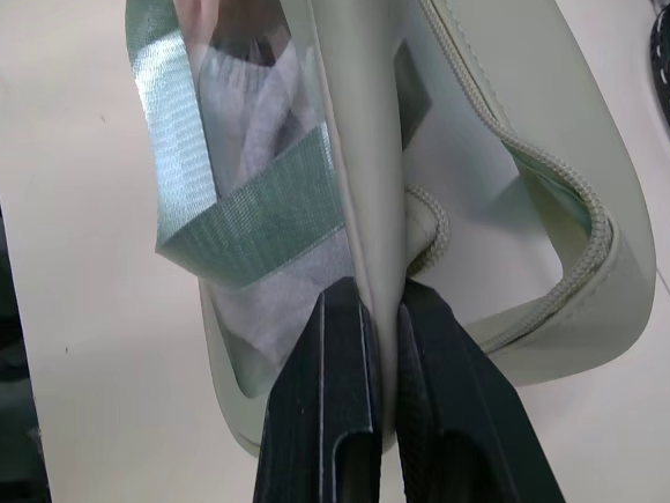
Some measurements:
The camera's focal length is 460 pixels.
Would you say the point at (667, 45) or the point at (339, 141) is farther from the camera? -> point at (667, 45)
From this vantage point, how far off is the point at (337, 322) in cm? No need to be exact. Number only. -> 7
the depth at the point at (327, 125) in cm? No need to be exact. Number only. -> 8
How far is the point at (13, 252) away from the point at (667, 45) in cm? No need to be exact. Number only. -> 52
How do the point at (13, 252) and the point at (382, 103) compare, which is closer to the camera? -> point at (382, 103)
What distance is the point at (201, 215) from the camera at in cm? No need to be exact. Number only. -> 12
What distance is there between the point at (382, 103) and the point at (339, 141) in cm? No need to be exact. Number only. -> 1
